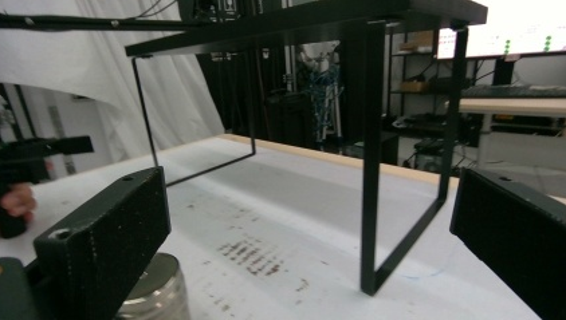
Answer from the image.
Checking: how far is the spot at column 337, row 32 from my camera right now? 26 cm
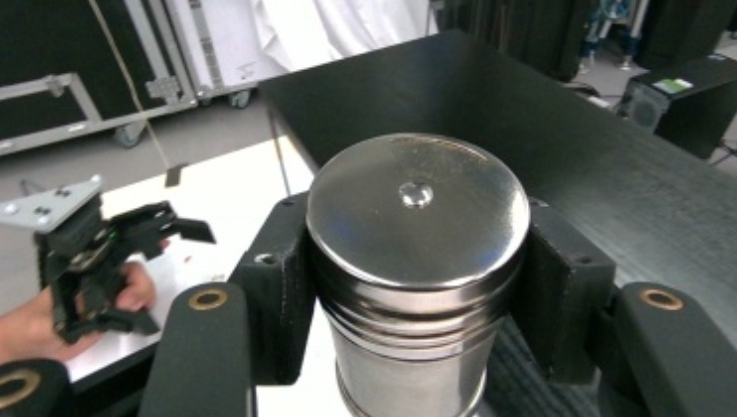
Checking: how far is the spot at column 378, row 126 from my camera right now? 30 cm
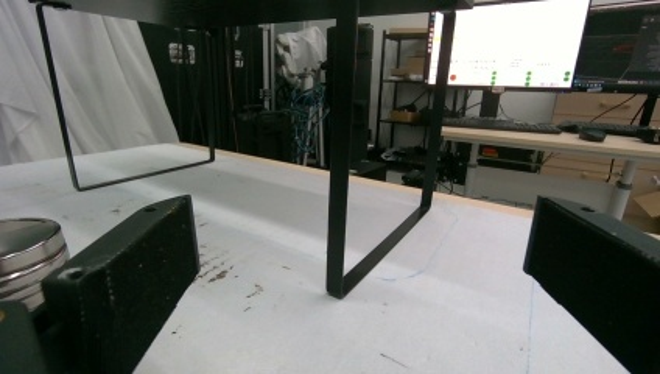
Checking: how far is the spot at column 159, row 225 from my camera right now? 7 cm
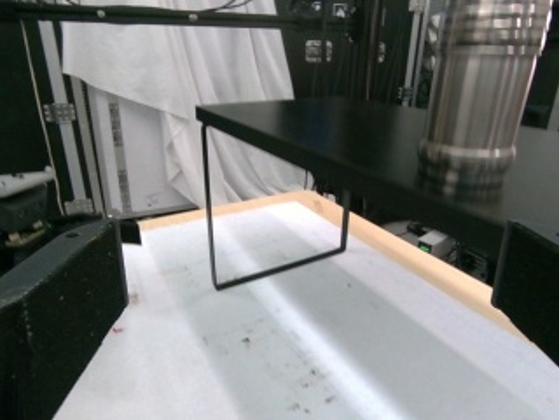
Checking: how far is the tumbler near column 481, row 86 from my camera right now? 16 cm
